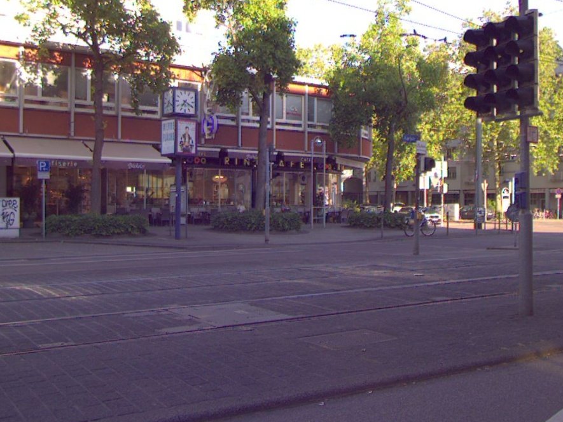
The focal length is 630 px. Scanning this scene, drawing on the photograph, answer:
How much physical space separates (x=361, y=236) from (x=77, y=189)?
13.9 m

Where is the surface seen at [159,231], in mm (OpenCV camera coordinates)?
(-4878, 755, 24675)

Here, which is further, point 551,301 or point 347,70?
point 347,70

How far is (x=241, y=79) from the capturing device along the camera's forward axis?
2725cm

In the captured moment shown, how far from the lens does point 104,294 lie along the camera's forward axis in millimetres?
8475

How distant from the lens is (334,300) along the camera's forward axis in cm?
835

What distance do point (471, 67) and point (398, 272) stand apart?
4467 millimetres

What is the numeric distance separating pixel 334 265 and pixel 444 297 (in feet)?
12.9

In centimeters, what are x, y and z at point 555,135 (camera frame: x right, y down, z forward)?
(2722, -736, 6400)

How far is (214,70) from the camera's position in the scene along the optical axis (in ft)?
90.3

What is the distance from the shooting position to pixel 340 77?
32.4 meters

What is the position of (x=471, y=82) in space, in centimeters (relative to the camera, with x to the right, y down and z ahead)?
(233, -153, 783)

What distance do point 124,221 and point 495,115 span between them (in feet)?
59.0

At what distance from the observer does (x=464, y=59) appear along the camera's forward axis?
25.7ft

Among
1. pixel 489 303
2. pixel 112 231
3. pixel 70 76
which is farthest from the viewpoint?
pixel 70 76

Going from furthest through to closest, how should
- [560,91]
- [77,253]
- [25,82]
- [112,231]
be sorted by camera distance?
[560,91] → [25,82] → [112,231] → [77,253]

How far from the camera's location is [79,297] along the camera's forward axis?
27.2 feet

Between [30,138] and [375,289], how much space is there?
21.2 m

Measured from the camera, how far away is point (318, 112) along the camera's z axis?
36889 millimetres

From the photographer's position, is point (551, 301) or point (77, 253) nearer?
point (551, 301)

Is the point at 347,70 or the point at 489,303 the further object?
the point at 347,70

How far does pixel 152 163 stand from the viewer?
28073mm

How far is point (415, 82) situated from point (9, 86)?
63.9 ft
